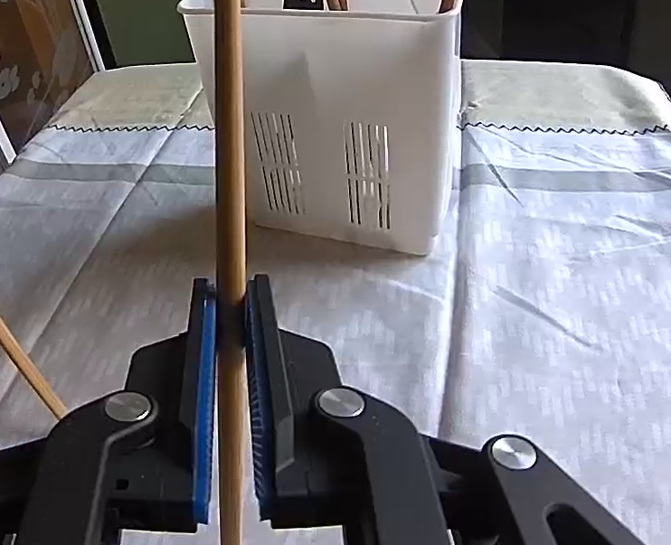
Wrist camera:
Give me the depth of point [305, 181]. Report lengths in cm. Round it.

32 cm

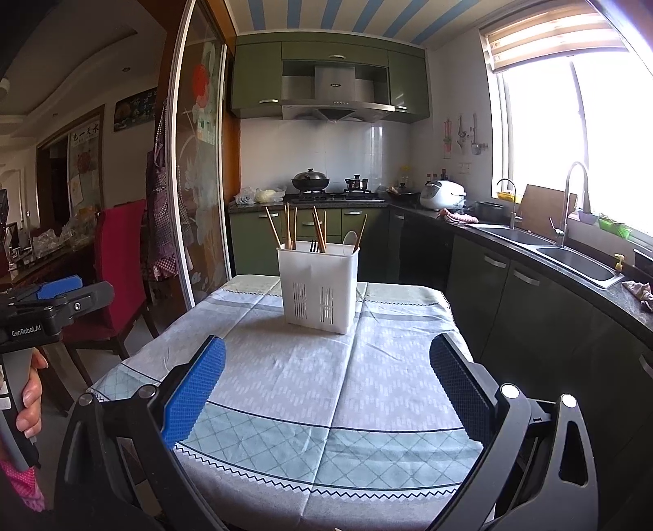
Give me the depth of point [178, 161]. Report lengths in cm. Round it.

94 cm

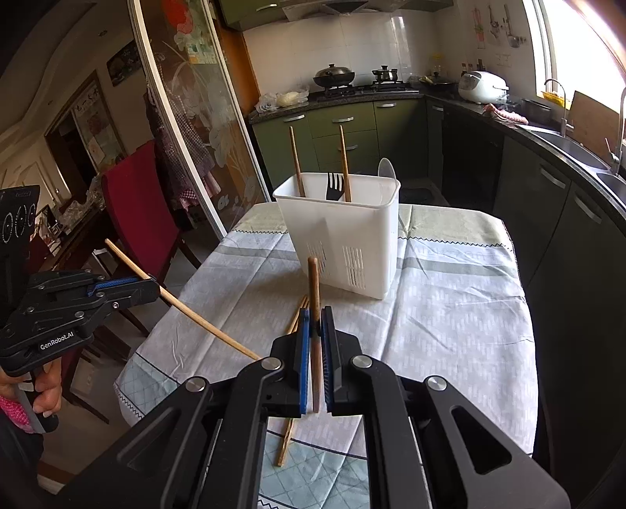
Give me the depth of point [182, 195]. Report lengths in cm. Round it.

123 cm

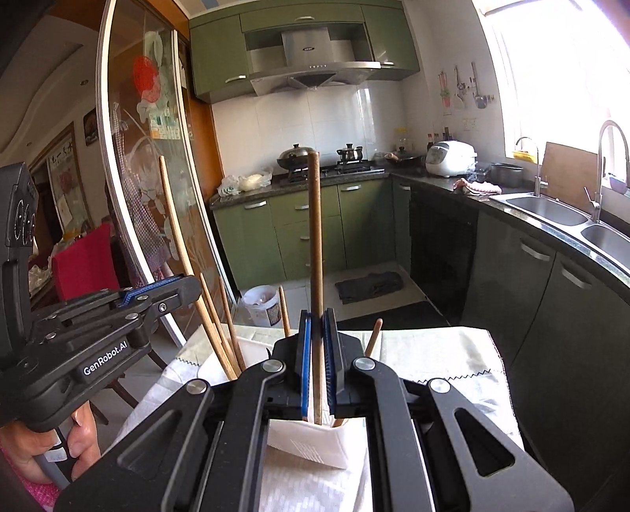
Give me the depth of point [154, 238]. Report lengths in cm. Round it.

94 cm

